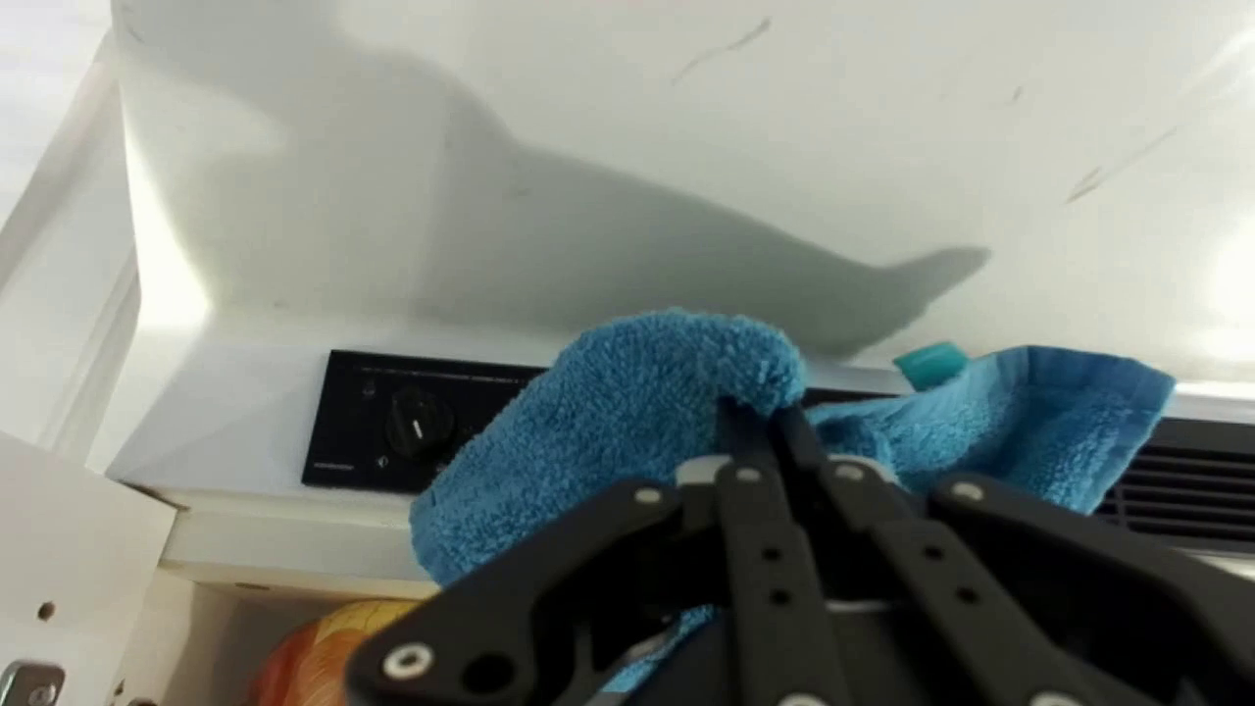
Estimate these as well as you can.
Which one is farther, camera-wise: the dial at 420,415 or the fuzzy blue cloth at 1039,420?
dial
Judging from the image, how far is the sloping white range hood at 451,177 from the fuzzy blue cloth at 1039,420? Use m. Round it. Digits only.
0.18
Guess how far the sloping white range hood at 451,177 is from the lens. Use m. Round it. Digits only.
0.23
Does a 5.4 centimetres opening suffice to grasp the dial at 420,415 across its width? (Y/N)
Y
